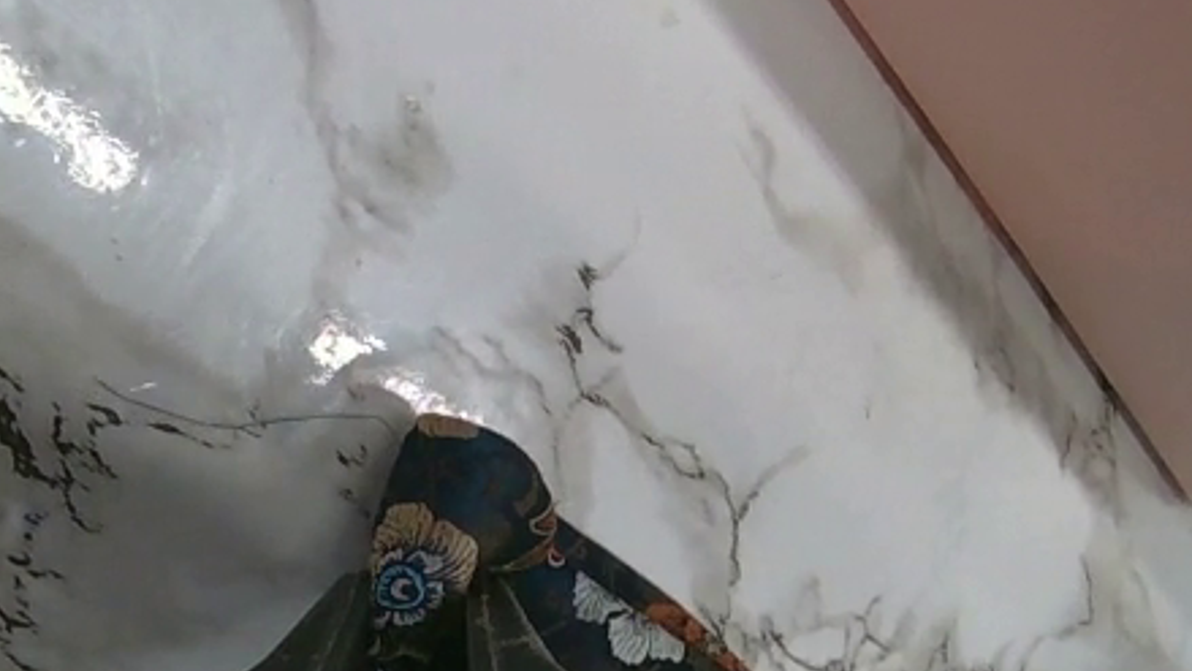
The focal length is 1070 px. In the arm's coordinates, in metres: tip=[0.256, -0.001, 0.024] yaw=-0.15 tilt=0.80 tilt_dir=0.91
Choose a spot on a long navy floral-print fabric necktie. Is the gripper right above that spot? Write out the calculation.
Long navy floral-print fabric necktie: at (465, 512)
Where the gripper would land: (418, 603)
Gap right in the image ≈ 0.005 m
Gap up in the image ≈ 0.014 m
Image right, in the arm's axes = (cos(yaw), sin(yaw)) = (cos(-0.15), sin(-0.15)) = (0.989, -0.149)
Image up, in the arm's axes = (-sin(yaw), cos(yaw)) = (0.149, 0.989)
Move = gap right · image right + gap up · image up = 0.005 · (0.989, -0.149) + 0.014 · (0.149, 0.989) = (0.007, 0.013) m
Target = tip + move = (0.256, -0.001) + (0.007, 0.013) = (0.263, 0.012) m
Distance to move = √(0.007² + 0.013²) = 0.015 m
Lined up (within 0.02 m)? 0.015 < 0.02, so yes
